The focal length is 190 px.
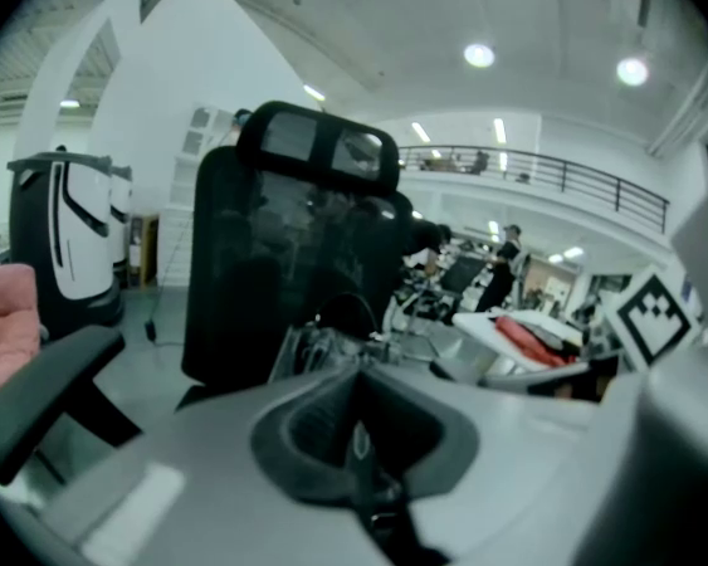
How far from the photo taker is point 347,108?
177.66 inches

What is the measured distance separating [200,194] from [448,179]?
434.0cm

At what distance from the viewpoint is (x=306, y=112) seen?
31.6 cm

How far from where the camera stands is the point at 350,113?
4.652 meters

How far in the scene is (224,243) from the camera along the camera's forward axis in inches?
12.82

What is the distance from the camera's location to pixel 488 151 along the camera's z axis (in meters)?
2.996

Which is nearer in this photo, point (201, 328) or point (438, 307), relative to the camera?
point (201, 328)

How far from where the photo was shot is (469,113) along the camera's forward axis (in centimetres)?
307.2

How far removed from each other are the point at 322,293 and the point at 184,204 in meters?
2.059

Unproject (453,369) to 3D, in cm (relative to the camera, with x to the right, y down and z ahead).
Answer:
(17.3, 15.3, 29.7)

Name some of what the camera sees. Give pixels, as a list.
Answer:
- bag [330,338]

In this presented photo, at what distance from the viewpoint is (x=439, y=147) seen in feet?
11.964

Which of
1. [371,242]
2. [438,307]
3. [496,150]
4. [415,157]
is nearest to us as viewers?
[371,242]

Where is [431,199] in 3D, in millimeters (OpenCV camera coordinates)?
(1728, -1842, 3778)

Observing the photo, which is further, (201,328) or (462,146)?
(462,146)

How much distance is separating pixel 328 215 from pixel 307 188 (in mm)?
78

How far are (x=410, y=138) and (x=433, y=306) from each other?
16.362 feet

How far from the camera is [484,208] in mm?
3262
